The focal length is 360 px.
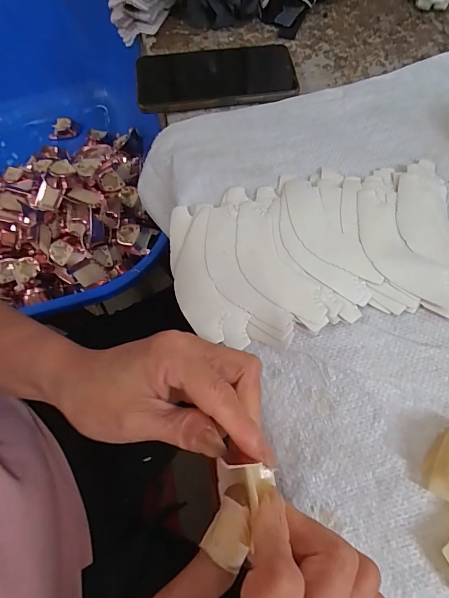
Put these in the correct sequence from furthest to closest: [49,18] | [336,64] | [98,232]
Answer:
[49,18] > [98,232] > [336,64]

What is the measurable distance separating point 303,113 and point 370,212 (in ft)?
0.438

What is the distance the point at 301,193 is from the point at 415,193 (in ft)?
0.321

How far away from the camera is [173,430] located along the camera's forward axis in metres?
0.197

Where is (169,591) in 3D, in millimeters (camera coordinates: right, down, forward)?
(-22, 124, 171)

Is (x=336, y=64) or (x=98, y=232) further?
(x=98, y=232)

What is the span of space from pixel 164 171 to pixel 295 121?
137 millimetres

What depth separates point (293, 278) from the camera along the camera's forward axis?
27.4 cm

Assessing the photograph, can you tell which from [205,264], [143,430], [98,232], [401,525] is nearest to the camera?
[143,430]

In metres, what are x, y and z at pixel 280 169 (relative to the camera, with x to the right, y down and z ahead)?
(0.053, -0.122, 0.323)

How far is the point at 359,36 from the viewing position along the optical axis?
38.9 centimetres

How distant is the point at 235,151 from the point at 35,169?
38.4cm

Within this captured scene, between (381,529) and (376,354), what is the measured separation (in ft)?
0.351

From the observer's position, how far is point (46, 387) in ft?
0.730

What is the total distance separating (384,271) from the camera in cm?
27.0

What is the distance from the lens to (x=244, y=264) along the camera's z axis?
284 millimetres

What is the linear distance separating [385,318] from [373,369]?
0.040m

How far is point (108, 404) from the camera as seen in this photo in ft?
0.662

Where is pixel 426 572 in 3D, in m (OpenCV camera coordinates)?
(0.120, 0.159, 0.216)

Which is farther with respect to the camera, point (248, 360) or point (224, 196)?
point (224, 196)

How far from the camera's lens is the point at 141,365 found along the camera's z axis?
19.9 centimetres

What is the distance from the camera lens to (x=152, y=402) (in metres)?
0.204

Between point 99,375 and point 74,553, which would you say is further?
point 74,553
